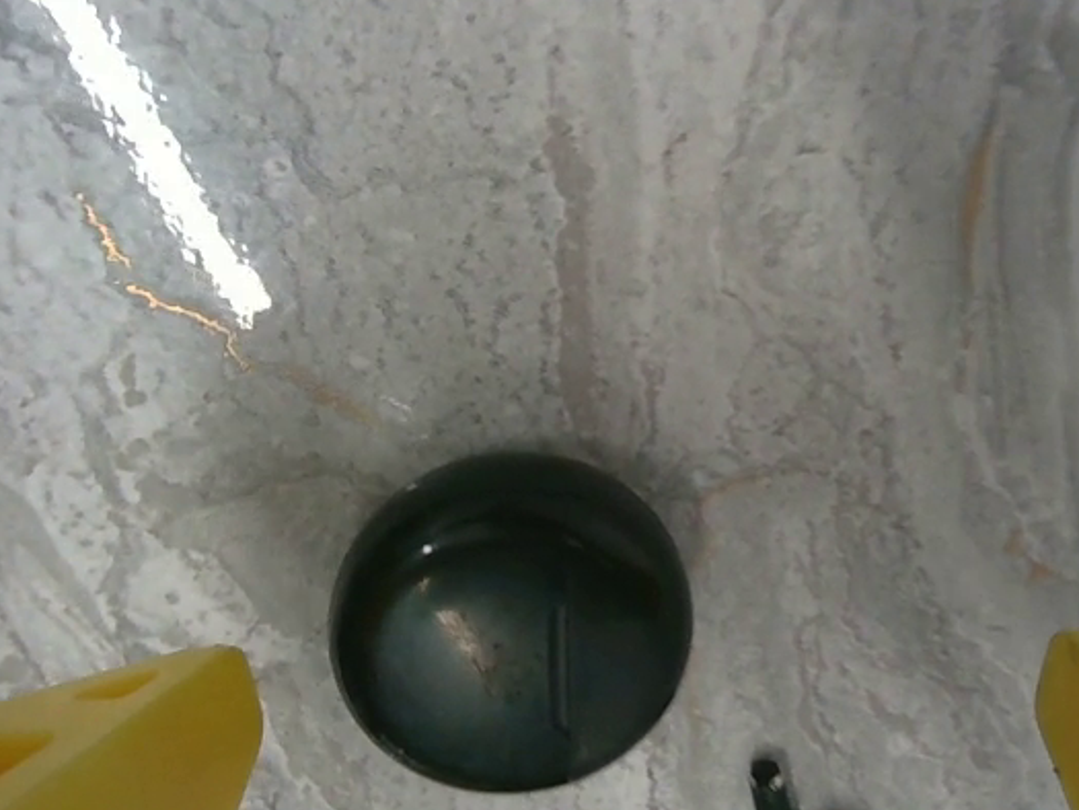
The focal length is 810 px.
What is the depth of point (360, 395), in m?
0.111
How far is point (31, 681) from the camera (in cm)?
11.9
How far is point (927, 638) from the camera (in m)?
0.133
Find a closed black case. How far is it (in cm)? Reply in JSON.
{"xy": [508, 619], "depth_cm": 10.6}
